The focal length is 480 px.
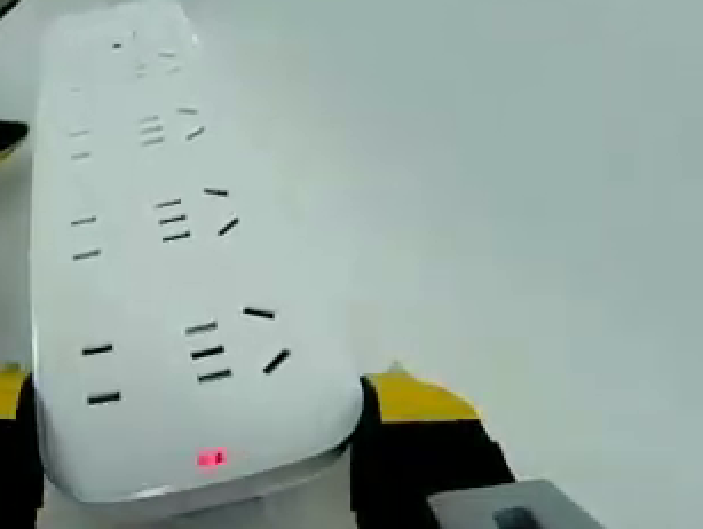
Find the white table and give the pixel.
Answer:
(566, 200)

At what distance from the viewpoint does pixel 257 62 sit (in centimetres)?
21.1

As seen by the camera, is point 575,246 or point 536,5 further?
point 536,5

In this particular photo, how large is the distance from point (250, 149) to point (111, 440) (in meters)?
0.088

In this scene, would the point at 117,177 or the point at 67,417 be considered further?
the point at 117,177

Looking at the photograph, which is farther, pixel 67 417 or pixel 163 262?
pixel 163 262

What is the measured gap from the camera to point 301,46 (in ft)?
0.690

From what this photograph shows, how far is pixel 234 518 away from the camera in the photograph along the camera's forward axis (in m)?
0.126

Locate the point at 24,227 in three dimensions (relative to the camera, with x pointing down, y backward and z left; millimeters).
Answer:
(-12, -189, 152)

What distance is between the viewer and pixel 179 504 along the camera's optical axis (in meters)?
0.089

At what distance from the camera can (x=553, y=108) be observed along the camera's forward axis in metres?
0.170

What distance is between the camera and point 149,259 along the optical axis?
0.110 m

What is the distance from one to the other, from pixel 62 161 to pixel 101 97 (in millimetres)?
33

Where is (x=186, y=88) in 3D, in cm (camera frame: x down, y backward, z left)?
(-5.9, -14.7, 5.4)

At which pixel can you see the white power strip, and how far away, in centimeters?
(154, 257), 11.0 centimeters

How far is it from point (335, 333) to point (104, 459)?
0.182ft

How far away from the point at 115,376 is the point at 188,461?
25mm

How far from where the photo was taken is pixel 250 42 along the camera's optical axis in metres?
0.220

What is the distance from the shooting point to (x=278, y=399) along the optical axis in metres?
0.096
